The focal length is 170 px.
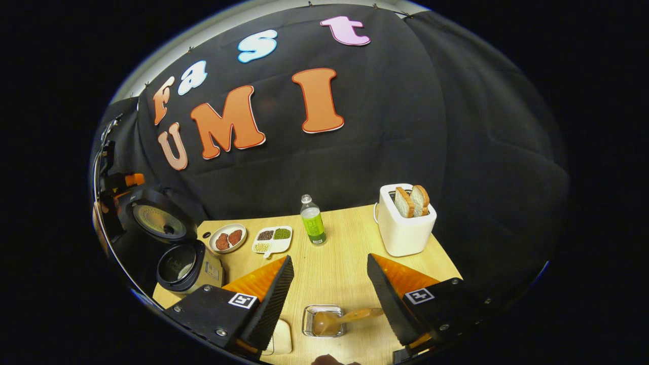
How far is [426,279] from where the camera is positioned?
0.082 meters

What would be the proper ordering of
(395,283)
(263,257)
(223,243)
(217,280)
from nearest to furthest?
(395,283) → (217,280) → (263,257) → (223,243)

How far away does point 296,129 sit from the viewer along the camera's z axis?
0.580 metres

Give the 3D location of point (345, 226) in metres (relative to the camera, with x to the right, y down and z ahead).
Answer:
(0.073, 0.173, 0.585)

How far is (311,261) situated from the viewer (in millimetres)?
450

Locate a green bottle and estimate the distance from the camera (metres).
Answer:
(313,223), 0.466 metres

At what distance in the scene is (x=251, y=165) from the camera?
25.55 inches

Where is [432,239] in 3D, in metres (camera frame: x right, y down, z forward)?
(0.341, 0.195, 0.413)

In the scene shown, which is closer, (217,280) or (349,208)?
(217,280)

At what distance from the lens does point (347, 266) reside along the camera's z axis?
1.335 ft

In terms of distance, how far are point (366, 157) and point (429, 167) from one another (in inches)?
12.50

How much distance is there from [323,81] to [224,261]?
86.1cm

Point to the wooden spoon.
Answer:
(337,319)

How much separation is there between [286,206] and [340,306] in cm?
56.7

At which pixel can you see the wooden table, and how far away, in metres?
(350,253), 0.456 metres

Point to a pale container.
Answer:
[280,337]

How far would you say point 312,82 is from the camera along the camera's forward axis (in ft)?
1.596

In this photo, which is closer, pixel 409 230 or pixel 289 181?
pixel 409 230

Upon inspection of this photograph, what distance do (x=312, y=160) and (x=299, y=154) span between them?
0.182 ft

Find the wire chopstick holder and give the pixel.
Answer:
(310, 324)

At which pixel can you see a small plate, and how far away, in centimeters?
(228, 238), 59.0 centimeters

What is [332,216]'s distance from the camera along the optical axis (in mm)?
667

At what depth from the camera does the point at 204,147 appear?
58.7 cm
